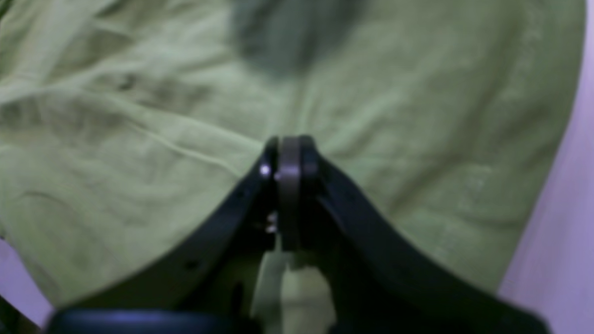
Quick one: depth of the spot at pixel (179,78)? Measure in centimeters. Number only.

16.3

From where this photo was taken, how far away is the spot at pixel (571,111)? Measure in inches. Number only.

3.5

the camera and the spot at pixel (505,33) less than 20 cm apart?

Yep.

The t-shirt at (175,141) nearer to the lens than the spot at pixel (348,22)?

Nope.

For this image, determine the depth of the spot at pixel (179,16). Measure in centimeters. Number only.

17.1

